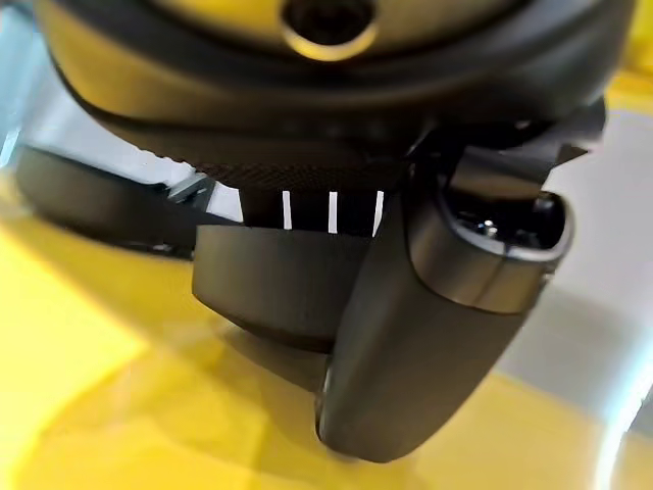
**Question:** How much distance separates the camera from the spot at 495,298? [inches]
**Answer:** 2.6 inches

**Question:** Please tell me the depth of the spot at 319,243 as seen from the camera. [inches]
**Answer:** 4.3 inches

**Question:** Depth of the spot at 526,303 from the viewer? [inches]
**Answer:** 2.7 inches

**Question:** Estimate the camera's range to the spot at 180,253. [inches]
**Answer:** 9.6 inches

